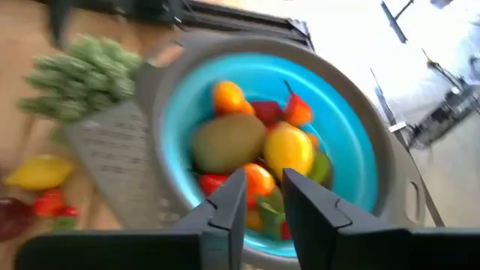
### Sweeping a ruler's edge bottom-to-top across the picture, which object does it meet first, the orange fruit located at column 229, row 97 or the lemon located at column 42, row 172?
the lemon

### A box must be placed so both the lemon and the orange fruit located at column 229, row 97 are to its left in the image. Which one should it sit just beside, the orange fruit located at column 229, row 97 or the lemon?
the orange fruit

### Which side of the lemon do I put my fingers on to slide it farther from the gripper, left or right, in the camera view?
right

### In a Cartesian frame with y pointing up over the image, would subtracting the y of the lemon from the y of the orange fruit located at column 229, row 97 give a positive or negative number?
positive

